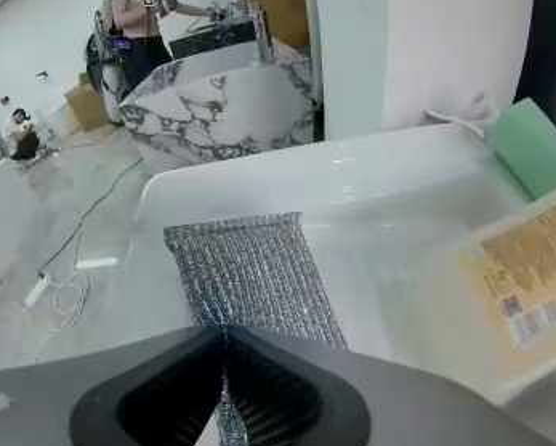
What's the distance to point column 189, row 58 from the camera position?
0.737 meters
Give me the depth of point column 242, row 40.
1.049 meters
Tell me the distance between the camera and point column 343, row 210.
0.225 meters
What is the true 3D distance from point column 427, row 133 to point column 343, row 210?
0.136 meters
Camera distance of point column 106, row 238?
1.540 meters
What is the Euclidean distance between point column 242, row 40 and point column 189, row 58?
0.478 meters
How much depth separates point column 427, row 133 from point column 79, row 137?
2.727 meters
depth from camera for point column 53, row 66
2.301 meters
